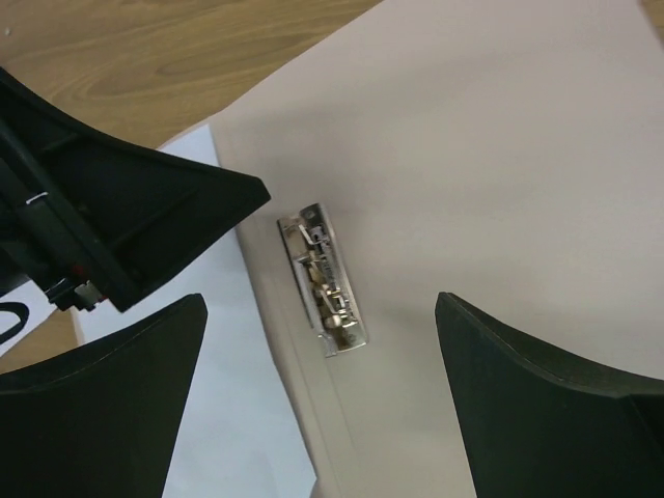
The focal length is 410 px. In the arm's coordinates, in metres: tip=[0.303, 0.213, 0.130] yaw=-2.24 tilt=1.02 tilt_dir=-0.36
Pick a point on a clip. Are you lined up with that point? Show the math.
Clip: pixel (323, 280)
Where the gripper would land if it went straight down: (407, 295)
Offset right in the image ≈ -0.056 m
Offset up in the image ≈ 0.010 m
Image right, in the arm's axes = (cos(yaw), sin(yaw)) = (cos(-2.24), sin(-2.24)) = (-0.620, -0.784)
Image up, in the arm's axes = (-sin(yaw), cos(yaw)) = (0.784, -0.620)
Move = offset right × image right + offset up × image up = -0.056 × (-0.620, -0.784) + 0.010 × (0.784, -0.620) = (0.043, 0.038) m
New position = tip + move = (0.303, 0.213) + (0.043, 0.038) = (0.346, 0.251) m
Distance to move = √(0.043² + 0.038²) = 0.057 m
Lined up (within 0.02 m)? 0.057 ≥ 0.02, so no
